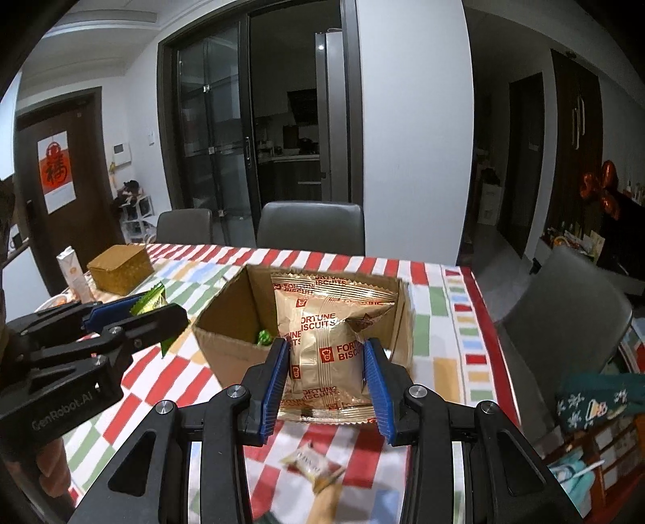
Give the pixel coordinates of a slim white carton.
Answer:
[75, 276]

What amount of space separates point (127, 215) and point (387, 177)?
2.160m

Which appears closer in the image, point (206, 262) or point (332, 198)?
point (206, 262)

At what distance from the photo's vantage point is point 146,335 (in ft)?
0.321

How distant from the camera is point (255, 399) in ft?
0.245

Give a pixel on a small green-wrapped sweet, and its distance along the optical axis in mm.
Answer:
[264, 337], 398 mm

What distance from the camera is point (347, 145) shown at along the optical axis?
129.6 centimetres

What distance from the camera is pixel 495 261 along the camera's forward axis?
2094 mm

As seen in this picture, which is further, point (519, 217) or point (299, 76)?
point (299, 76)

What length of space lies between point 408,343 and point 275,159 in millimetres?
3592

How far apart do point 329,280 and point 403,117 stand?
128.8cm

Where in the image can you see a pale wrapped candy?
(317, 468)

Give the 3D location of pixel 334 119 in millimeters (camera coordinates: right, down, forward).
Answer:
(50, -966, 1302)

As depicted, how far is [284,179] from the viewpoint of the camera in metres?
3.411

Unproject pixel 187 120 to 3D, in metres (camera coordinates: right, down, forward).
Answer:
(-1.085, -1.227, 1.429)

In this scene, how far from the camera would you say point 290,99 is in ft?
9.520

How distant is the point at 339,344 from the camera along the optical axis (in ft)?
0.355

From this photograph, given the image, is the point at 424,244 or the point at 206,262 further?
the point at 424,244

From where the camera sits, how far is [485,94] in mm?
2235

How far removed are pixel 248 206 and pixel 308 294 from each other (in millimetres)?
1781
